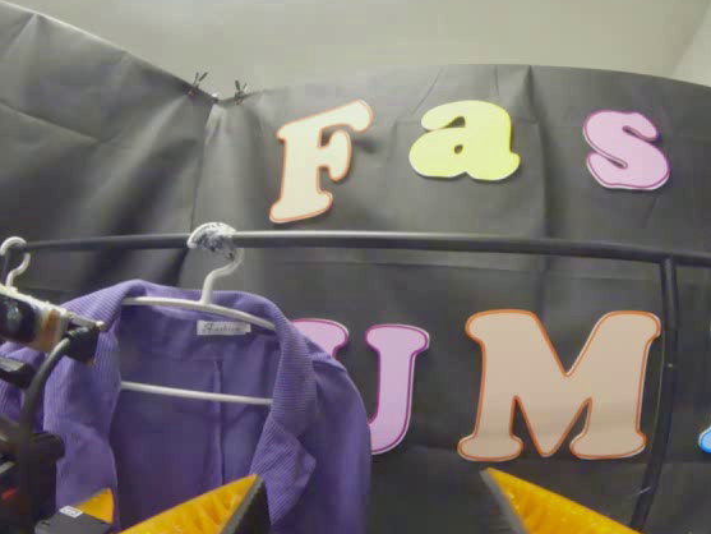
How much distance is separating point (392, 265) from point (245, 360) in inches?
17.70

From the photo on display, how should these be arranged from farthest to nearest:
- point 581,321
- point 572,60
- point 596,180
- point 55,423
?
point 572,60
point 596,180
point 581,321
point 55,423

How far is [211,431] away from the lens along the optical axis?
0.36 m

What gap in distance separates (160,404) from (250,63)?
4.255 ft

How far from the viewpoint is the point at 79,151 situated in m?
0.75

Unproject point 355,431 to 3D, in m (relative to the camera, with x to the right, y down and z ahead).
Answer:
(-0.001, 0.218, 0.442)

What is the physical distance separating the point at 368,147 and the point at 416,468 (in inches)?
31.63

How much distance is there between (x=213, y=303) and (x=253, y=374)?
0.09m

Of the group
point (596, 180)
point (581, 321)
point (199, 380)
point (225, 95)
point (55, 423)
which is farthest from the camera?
point (225, 95)

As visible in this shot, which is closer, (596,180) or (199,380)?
(199,380)

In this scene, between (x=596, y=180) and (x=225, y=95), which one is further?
(x=225, y=95)

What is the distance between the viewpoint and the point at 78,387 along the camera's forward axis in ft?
0.80

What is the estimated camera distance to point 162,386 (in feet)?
1.13

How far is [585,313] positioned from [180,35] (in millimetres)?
1438

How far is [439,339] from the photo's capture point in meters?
0.71

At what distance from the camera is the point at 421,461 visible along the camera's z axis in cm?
66.0

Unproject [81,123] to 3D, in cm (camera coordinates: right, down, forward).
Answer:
(-65.1, -41.0, 75.4)

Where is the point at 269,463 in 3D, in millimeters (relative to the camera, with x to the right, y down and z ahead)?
(-87, 217, 353)

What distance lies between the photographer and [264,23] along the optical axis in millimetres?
1067

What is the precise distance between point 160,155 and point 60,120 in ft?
1.02

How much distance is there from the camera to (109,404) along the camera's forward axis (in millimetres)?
267

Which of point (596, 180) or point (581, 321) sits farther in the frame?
point (596, 180)

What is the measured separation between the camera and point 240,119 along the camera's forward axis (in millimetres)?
1153
